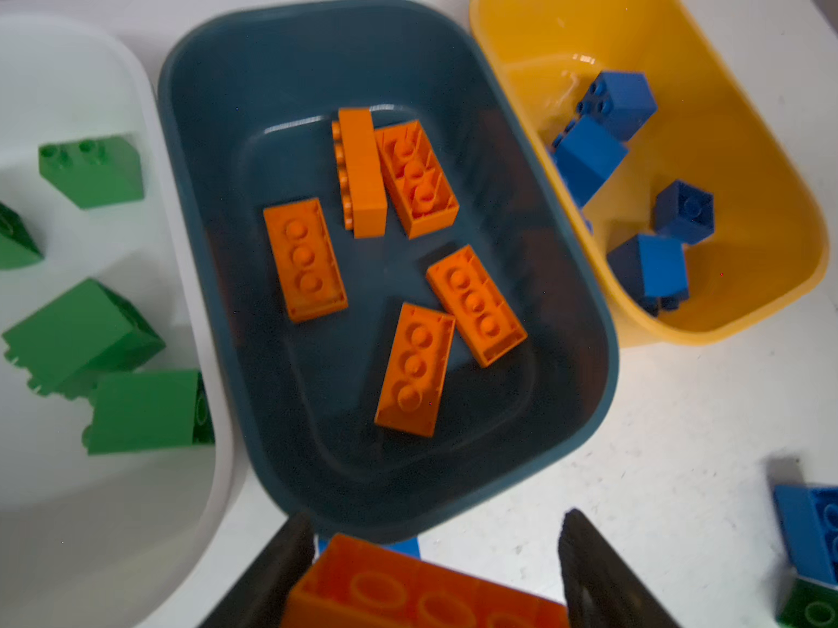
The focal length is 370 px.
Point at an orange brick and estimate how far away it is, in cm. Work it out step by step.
Location: (300, 242)
Edge pixels: (288, 204), (320, 316)
Apparent size = √((320 − 288)² + (316 − 204)²) = 116 px
Real size ≈ 6.7 cm
Distance from the camera = focal length × real size ÷ apparent size = 370 × 6.7 ÷ 116 = 21.4 cm
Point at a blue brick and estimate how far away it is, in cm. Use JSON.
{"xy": [814, 509], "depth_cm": 21.3}
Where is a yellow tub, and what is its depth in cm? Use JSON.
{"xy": [705, 141], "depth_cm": 26.1}
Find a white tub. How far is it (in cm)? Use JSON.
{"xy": [58, 540], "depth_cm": 16.5}
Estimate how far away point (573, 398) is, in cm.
18.2
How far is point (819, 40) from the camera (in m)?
0.389
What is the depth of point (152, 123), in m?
0.160
